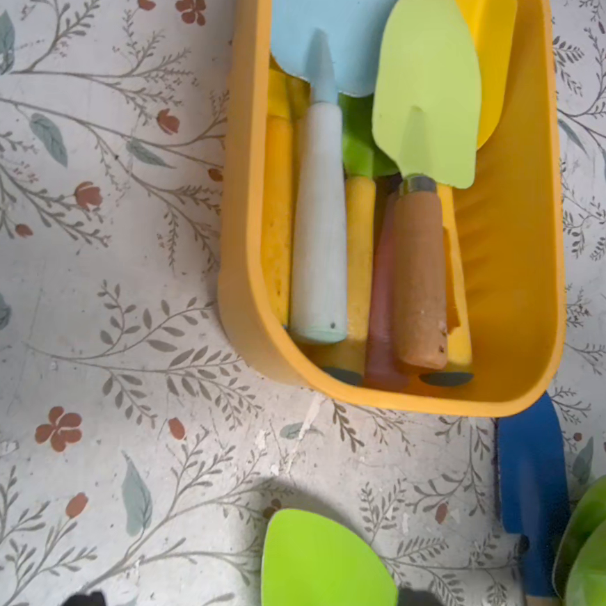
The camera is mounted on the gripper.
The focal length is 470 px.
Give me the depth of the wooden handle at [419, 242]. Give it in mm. 215
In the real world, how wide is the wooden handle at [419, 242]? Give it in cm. 2.2
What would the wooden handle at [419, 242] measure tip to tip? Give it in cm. 8.0
